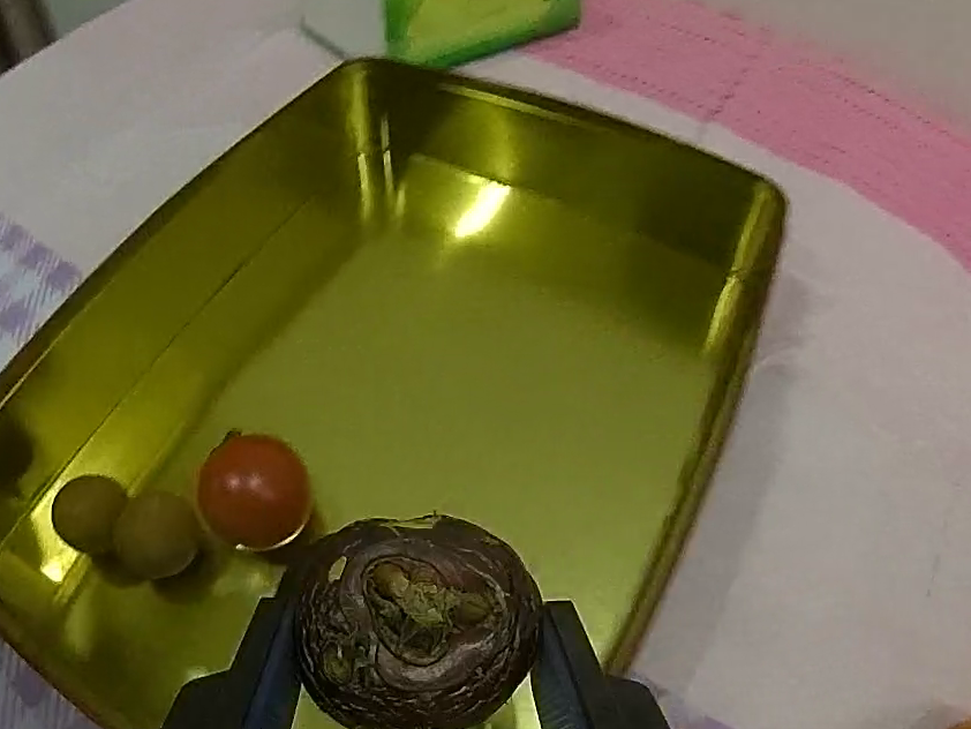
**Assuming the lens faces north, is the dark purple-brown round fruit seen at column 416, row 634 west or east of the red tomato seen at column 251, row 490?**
east

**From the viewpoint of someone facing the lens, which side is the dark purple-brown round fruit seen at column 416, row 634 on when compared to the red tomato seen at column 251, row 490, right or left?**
left

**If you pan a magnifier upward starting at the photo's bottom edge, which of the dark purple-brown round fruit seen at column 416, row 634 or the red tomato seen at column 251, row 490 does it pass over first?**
the dark purple-brown round fruit

